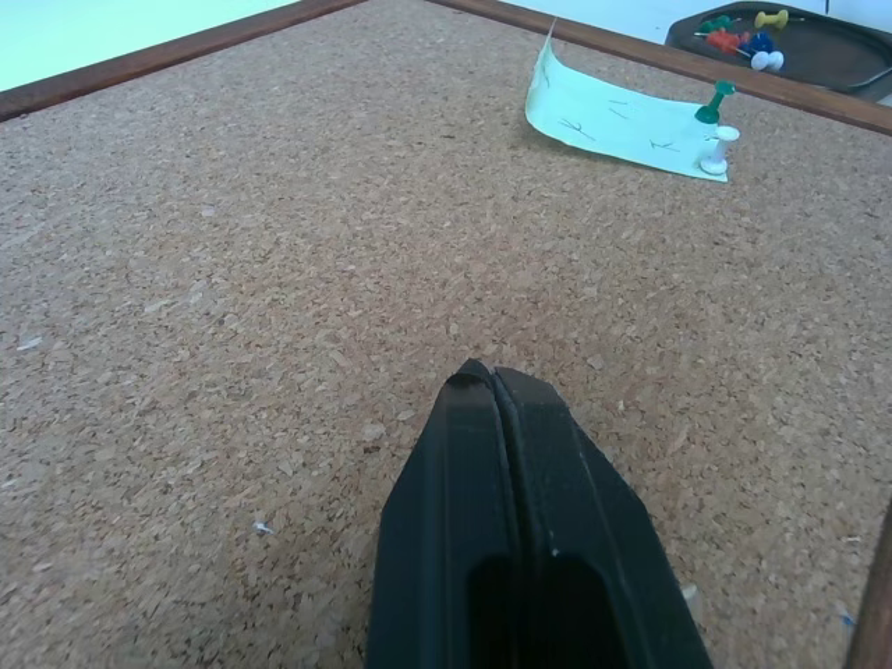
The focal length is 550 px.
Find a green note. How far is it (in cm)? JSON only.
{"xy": [622, 109], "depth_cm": 19.3}
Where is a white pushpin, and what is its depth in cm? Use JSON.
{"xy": [717, 149], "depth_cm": 17.0}
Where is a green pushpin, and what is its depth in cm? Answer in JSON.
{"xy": [717, 98], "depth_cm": 18.3}
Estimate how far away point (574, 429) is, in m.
0.080
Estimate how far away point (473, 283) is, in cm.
13.1
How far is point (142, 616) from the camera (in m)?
0.081
